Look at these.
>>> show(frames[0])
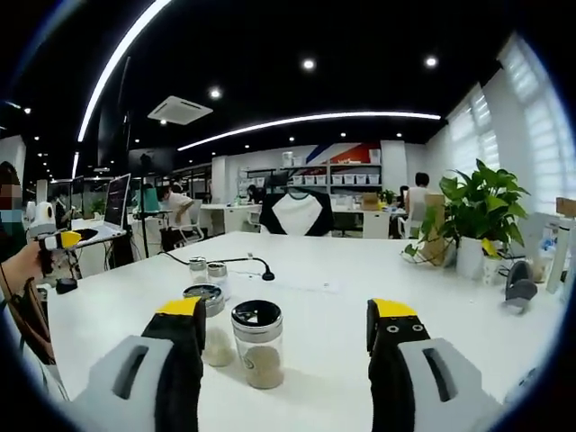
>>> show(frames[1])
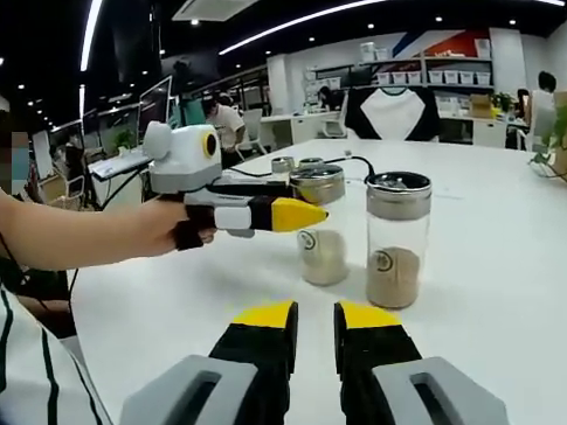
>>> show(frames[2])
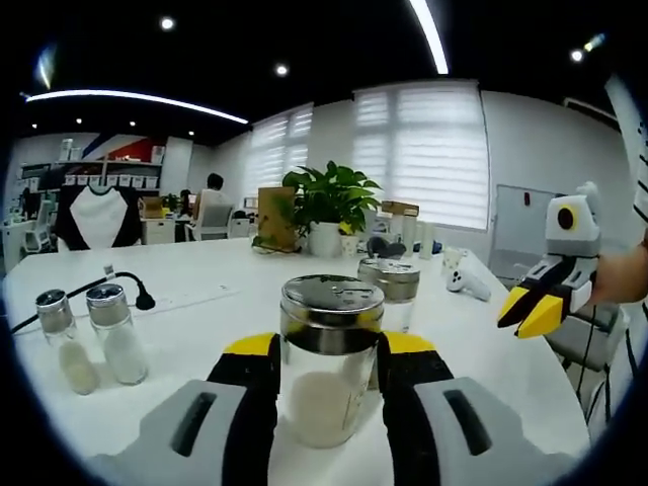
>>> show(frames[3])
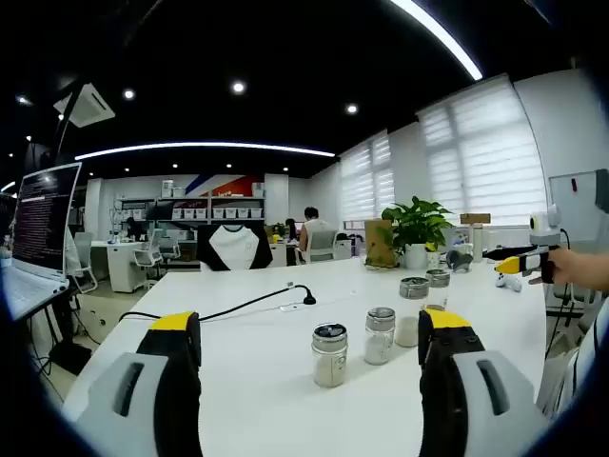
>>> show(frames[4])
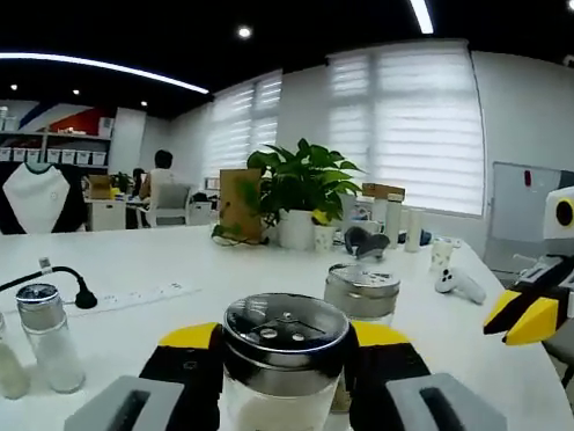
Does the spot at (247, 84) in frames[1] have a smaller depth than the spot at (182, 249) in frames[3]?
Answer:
No
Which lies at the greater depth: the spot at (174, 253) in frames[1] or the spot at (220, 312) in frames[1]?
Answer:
The spot at (174, 253) in frames[1]
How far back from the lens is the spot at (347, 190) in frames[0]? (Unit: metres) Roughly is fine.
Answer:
Roughly 4.8 metres
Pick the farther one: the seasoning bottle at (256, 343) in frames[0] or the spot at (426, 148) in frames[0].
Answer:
The spot at (426, 148) in frames[0]
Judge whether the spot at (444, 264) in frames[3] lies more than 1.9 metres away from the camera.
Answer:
No
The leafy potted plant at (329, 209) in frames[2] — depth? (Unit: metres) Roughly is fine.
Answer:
Roughly 0.8 metres
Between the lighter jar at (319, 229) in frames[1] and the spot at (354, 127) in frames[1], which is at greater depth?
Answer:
The spot at (354, 127) in frames[1]
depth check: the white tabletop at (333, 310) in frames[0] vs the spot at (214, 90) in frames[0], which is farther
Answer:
The spot at (214, 90) in frames[0]
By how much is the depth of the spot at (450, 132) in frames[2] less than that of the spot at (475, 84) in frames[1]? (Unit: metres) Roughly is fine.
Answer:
1.2 metres
